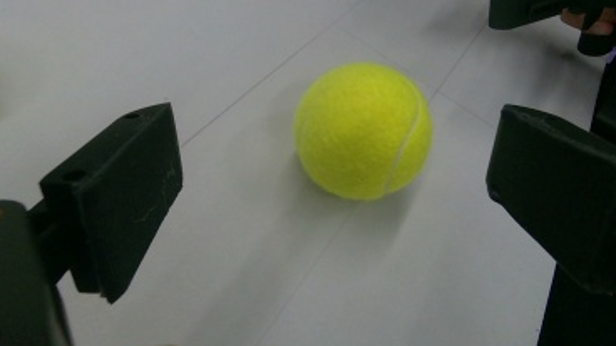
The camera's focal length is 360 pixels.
> Width of the tennis ball at pixel (362, 119) please.
A. 12 cm B. 21 cm C. 6 cm D. 40 cm
C. 6 cm
